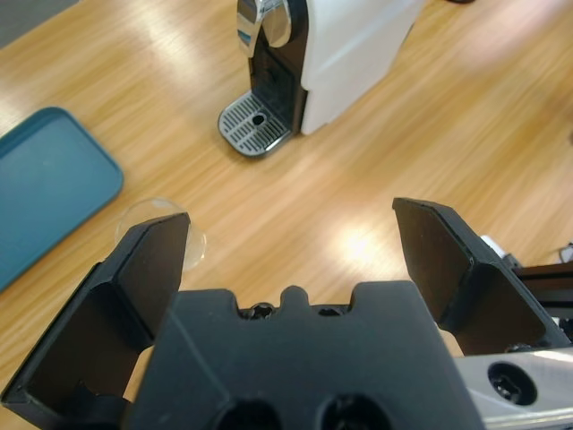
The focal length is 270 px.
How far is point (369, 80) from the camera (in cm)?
37.5
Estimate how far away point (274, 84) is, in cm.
30.9
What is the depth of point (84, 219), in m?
0.326
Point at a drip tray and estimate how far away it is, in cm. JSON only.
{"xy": [253, 130], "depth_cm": 35.2}
